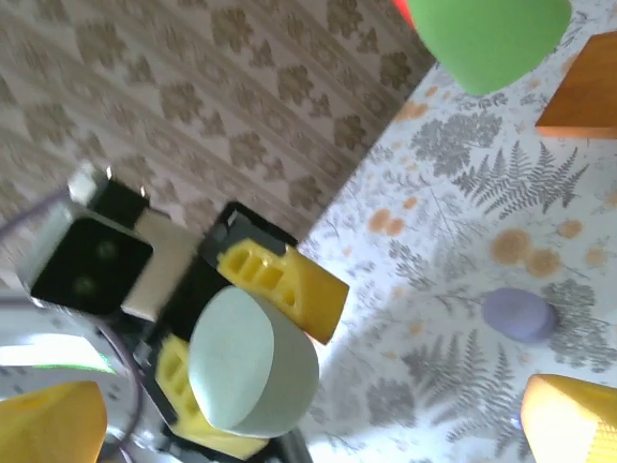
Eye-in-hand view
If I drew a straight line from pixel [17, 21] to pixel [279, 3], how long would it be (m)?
I'd say 0.376 m.
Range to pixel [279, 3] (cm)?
Maybe 68.0 cm.
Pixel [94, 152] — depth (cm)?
Pixel [94, 152] sits about 66.0 cm away.
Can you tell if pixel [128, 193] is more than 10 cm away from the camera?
yes
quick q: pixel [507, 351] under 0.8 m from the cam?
yes
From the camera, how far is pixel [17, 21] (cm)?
Pixel [17, 21] sits about 57.3 cm away.
